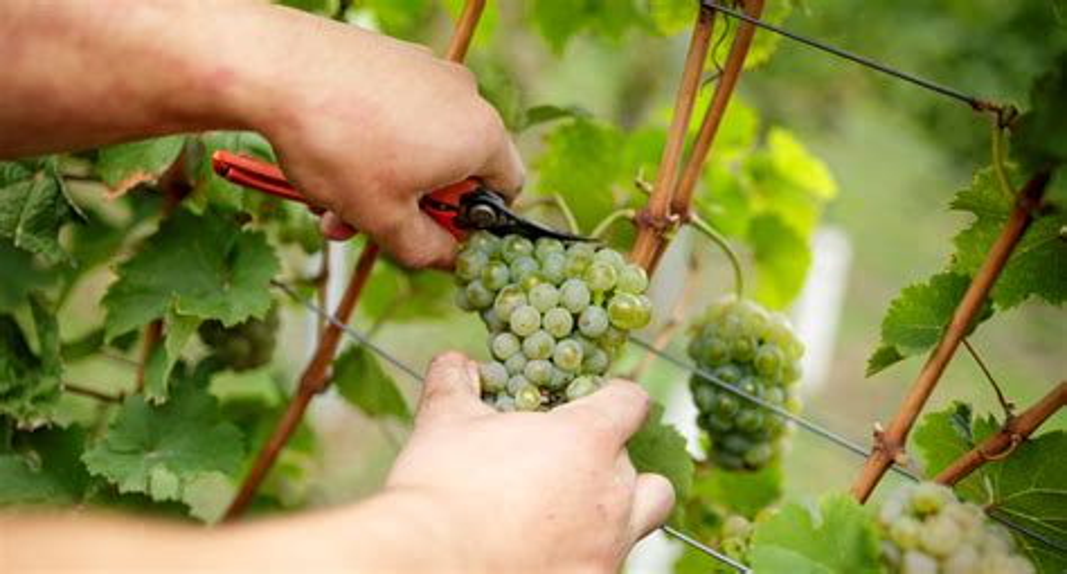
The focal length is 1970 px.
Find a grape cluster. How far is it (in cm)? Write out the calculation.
Location: (548, 316)
Edge pixels: (458, 291), (644, 325)
Size in pixels = √((644 − 458)² + (325 − 291)²) = 189 px
Actual size ≈ 9.5 cm
Depth = focal length × actual size ÷ size in pixels = 1970 × 9.5 ÷ 189 = 99.0 cm
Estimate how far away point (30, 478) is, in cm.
116.5
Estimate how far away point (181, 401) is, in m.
1.192
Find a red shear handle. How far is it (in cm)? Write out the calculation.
Location: (289, 192)
Edge pixels: (212, 167), (458, 208)
Size in pixels = √((458 − 212)² + (208 − 167)²) = 249 px
Actual size ≈ 13.3 cm
Depth = focal length × actual size ÷ size in pixels = 1970 × 13.3 ÷ 249 = 105.2 cm
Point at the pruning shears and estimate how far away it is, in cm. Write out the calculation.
Location: (437, 205)
Edge pixels: (212, 165), (581, 237)
Size in pixels = √((581 − 212)² + (237 − 165)²) = 376 px
Actual size ≈ 19.6 cm
Depth = focal length × actual size ÷ size in pixels = 1970 × 19.6 ÷ 376 = 102.7 cm
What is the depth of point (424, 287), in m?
1.396
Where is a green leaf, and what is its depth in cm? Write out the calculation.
Location: (194, 275)
Edge pixels: (104, 298), (273, 255)
Size in pixels = √((273 − 104)² + (298 − 255)²) = 174 px
Actual size ≈ 10.4 cm
Depth = focal length × actual size ÷ size in pixels = 1970 × 10.4 ÷ 174 = 117.7 cm
